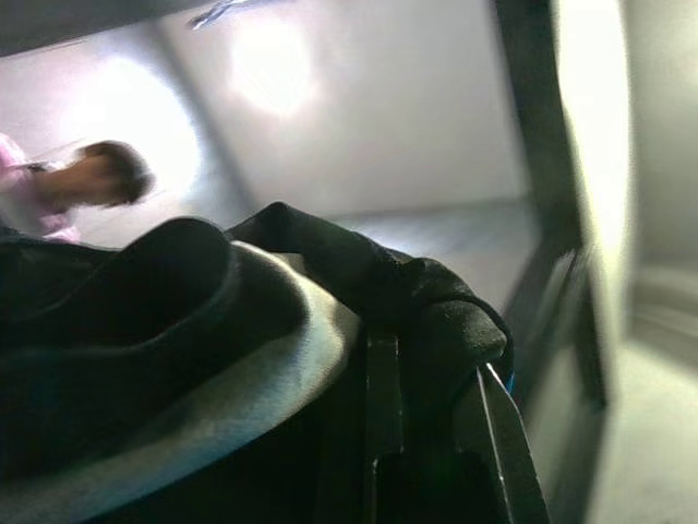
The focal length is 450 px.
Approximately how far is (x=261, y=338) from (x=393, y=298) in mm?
30

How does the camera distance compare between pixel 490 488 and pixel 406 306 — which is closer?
pixel 490 488

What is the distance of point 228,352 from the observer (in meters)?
0.07

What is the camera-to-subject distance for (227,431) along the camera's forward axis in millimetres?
65

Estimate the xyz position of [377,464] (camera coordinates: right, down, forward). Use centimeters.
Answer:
(0.3, 2.8, 6.2)

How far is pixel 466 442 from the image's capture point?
2.54 inches

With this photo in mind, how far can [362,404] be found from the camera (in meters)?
0.07

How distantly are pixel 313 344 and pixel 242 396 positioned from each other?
0.045ft

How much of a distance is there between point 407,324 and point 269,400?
29 millimetres

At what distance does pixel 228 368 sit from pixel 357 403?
21mm

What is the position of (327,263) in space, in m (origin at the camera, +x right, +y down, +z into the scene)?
(-0.006, 0.000, 0.100)

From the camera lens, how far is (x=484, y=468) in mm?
62

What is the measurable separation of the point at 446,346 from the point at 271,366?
0.03 meters

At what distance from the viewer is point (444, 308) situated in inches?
3.21

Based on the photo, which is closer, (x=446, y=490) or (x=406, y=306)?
(x=446, y=490)

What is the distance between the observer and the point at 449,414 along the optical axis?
68 mm

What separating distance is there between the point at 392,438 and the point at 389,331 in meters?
0.02

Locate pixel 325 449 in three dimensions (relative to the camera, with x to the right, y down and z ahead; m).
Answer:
(-0.004, 0.027, 0.065)

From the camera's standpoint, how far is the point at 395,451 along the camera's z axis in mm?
64

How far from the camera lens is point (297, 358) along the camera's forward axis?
71mm

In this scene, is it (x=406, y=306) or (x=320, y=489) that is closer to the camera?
(x=320, y=489)
